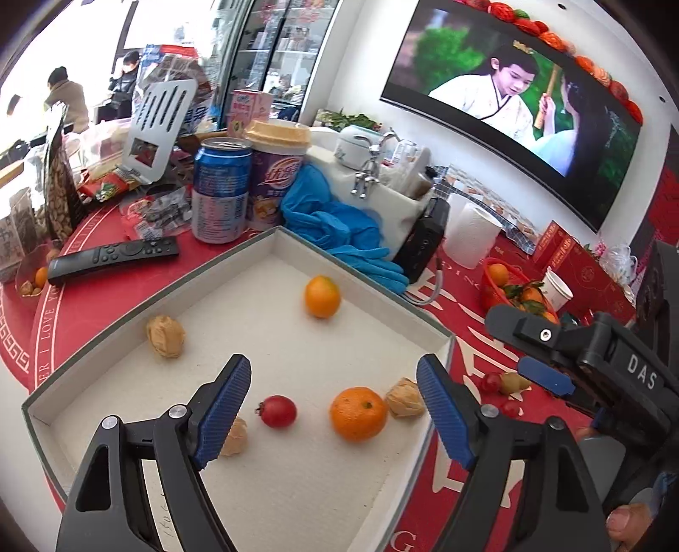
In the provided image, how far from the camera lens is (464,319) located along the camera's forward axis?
310 mm

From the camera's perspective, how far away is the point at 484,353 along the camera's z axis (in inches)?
10.74

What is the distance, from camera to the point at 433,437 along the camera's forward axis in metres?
0.177

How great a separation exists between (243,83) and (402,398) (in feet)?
8.602

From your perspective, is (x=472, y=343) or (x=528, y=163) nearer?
(x=472, y=343)

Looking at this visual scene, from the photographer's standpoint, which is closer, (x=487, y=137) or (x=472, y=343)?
(x=472, y=343)

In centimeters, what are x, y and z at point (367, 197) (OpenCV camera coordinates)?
(4.0, -10.8, 28.8)

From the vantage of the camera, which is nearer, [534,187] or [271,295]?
[271,295]

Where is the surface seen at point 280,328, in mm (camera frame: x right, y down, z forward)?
(-44, 31, 214)

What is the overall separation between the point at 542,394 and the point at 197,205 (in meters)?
0.481

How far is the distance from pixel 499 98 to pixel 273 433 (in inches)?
78.92

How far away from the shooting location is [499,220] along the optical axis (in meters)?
1.295

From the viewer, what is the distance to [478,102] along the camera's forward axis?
3.892 feet

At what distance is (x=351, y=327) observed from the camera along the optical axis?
9.39 inches

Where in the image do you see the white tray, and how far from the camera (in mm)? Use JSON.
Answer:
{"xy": [127, 323], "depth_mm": 139}

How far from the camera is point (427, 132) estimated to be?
151.0cm

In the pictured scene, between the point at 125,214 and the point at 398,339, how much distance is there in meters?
0.363

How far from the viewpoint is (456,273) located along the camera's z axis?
39.9 cm
